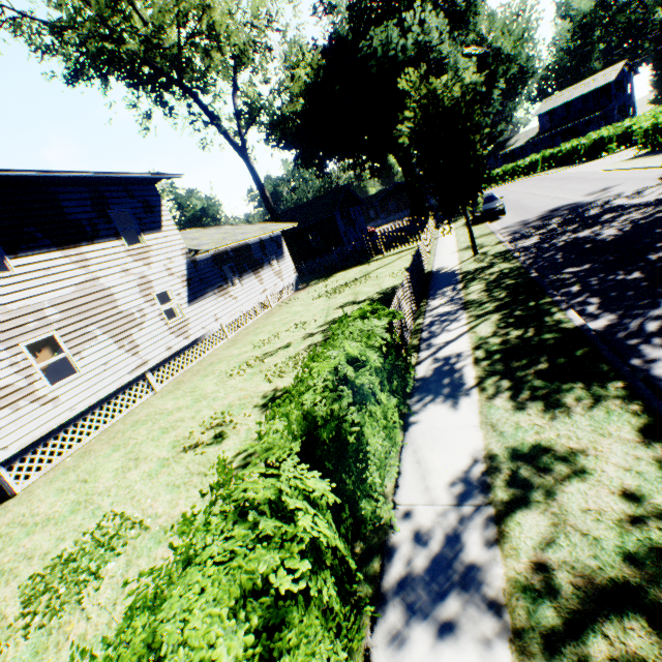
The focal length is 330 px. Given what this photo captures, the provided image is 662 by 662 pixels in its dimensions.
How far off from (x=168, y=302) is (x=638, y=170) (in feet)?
94.0

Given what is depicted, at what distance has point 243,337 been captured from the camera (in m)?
16.8

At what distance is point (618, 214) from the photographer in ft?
41.9

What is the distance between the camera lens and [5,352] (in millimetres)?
9281

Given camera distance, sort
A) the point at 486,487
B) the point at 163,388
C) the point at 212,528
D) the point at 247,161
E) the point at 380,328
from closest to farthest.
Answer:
the point at 212,528, the point at 486,487, the point at 380,328, the point at 163,388, the point at 247,161

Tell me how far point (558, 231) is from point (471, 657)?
50.7ft

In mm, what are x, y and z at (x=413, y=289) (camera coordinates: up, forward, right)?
(1417, 11195, 2781)

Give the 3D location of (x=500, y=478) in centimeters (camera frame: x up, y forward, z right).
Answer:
(-176, 394, 201)

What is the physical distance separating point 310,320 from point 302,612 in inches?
509

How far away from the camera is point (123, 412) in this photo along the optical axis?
1188 cm

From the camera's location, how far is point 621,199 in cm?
1488

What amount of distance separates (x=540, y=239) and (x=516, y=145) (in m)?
58.4

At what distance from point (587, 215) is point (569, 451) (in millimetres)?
14778

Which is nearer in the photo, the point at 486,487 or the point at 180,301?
the point at 486,487

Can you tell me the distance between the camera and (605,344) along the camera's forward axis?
554 cm

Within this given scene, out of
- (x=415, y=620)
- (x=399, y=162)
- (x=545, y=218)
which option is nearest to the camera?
(x=415, y=620)

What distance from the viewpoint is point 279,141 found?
34.6 m

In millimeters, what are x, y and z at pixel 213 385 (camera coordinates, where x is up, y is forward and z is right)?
(-1882, 11469, -4068)

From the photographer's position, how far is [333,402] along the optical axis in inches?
140

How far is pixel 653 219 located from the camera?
10.7m

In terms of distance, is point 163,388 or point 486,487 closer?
point 486,487

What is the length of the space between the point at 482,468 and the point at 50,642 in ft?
19.5

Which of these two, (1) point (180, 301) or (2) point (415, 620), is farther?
(1) point (180, 301)
